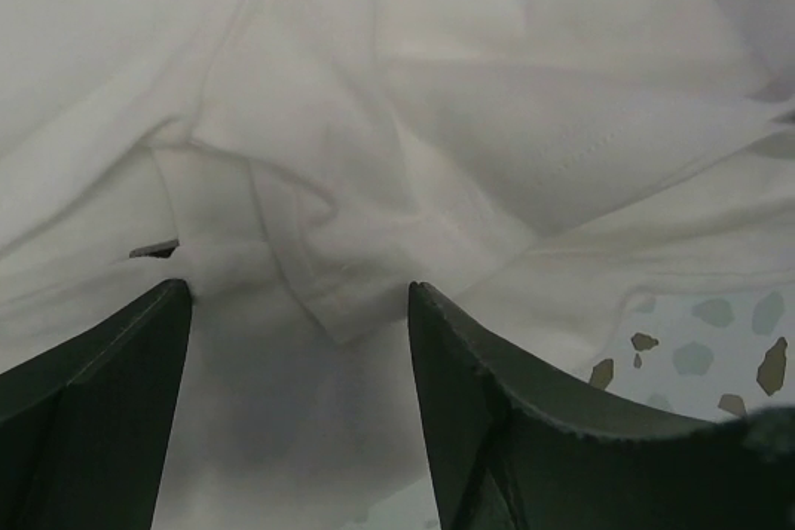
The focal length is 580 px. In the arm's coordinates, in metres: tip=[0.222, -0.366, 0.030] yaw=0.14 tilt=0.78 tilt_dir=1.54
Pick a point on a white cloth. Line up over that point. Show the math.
White cloth: pixel (486, 69)
Where the gripper would land: (290, 282)
Gap right in the image ≈ 0.057 m
Gap up in the image ≈ 0.061 m
Image right, in the arm's axes = (cos(yaw), sin(yaw)) = (cos(0.14), sin(0.14)) = (0.990, 0.140)
Image up, in the arm's axes = (-sin(yaw), cos(yaw)) = (-0.140, 0.990)
Move = gap right × image right + gap up × image up = 0.057 × (0.990, 0.140) + 0.061 × (-0.140, 0.990) = (0.048, 0.068) m
Target = tip + move = (0.222, -0.366) + (0.048, 0.068) = (0.270, -0.298) m
Length of the move = √(0.048² + 0.068²) = 0.083 m
Lined up before the move (within 0.02 m)? 0.083 ≥ 0.02, so no
